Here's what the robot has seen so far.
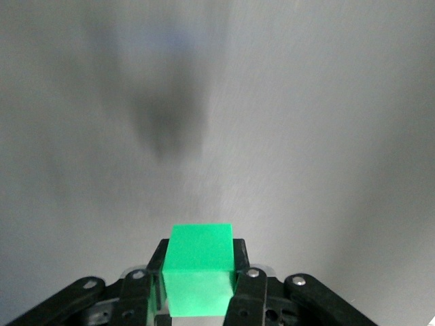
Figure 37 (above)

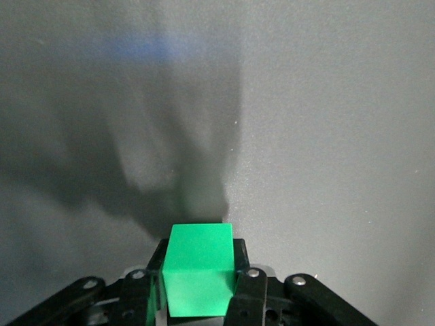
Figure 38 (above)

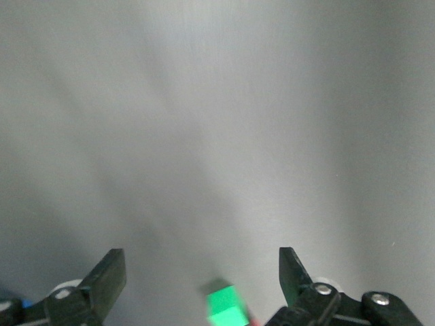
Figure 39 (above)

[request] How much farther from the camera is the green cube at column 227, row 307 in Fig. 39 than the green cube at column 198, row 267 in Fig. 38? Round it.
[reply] 19 cm.
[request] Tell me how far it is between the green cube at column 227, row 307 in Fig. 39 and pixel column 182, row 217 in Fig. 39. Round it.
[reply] 13 cm.
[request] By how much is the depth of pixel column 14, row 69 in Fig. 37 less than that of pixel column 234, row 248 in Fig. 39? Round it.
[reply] 17 cm.
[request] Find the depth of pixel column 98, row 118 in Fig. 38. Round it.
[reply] 13 cm.
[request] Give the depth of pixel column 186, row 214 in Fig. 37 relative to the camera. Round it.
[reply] 24 cm.
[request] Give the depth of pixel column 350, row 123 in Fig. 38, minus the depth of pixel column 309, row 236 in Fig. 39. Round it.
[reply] -18 cm.
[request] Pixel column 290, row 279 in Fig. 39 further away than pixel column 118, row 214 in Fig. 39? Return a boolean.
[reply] False
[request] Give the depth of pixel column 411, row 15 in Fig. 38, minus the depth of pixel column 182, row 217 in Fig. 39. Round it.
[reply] -18 cm.
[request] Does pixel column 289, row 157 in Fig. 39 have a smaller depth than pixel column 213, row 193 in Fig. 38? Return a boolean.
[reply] False
